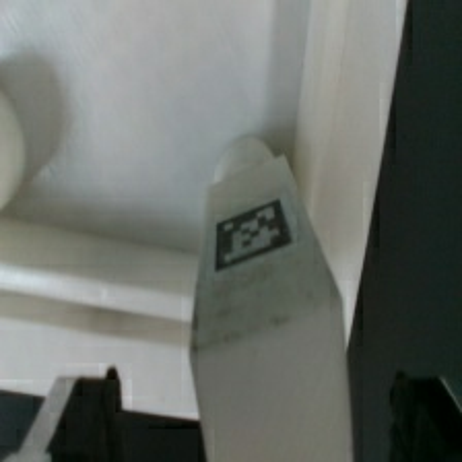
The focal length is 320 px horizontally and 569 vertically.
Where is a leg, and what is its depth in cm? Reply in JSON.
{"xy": [252, 238], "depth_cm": 9.1}
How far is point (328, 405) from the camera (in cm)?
6.9
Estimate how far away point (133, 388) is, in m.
0.138
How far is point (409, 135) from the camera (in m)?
0.154
